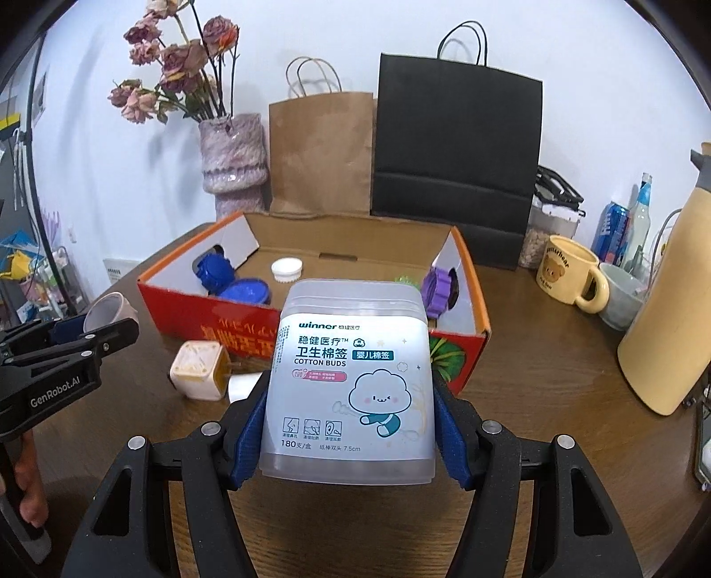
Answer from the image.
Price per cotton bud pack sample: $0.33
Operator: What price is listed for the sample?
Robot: $0.33
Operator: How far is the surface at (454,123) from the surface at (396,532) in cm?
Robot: 44.9
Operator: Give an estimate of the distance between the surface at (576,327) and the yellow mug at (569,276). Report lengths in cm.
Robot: 7.6
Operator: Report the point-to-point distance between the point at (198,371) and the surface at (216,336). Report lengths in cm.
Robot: 5.0
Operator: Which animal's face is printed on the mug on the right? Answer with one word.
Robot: Bear
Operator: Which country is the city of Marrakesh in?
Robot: Marrakesh is in Morocco.
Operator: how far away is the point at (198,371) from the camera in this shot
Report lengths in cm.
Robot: 18.1
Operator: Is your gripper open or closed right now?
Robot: It is partly open, with its jaws closed around a plastic container.
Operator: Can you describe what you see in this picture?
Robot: A gripper holds a plastic container of cotton buds above a wooden table, with an open cardboard box, paper bags, a vase of flowers, a mug and a pitcher behind it.
